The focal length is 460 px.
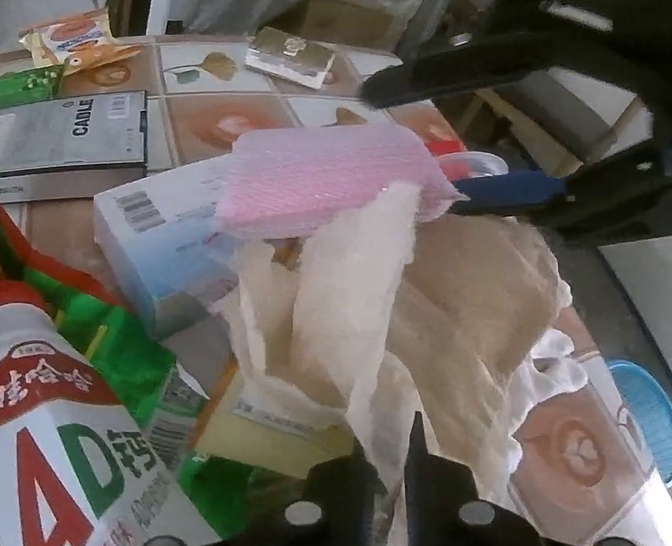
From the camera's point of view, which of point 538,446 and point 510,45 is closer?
point 510,45

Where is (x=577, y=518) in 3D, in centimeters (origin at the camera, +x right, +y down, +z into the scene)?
(12.4, 12.7, 18.7)

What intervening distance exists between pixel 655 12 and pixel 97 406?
0.192 m

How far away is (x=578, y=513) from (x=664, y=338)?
122.1 centimetres

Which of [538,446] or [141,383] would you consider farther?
[538,446]

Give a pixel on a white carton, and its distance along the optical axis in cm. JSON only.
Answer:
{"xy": [153, 246], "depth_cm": 18.7}

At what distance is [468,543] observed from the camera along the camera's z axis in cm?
6.5

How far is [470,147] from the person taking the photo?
1.448 meters

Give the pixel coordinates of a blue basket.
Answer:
(648, 415)

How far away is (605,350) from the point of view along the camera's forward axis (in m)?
1.023

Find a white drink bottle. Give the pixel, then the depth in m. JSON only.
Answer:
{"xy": [43, 437], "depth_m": 0.094}

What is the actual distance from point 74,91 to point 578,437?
1.405 feet

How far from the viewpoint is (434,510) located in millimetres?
76

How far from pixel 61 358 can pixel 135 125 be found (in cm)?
17.0

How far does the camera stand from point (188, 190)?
214 millimetres

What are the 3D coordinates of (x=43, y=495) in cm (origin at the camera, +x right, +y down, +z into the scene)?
(-7.3, 5.1, 8.4)

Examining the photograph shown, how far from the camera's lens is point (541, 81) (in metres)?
0.925

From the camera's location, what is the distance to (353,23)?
4.277 ft

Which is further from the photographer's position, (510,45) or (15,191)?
(15,191)

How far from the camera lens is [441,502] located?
0.077m

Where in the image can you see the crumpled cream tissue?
[389, 319]
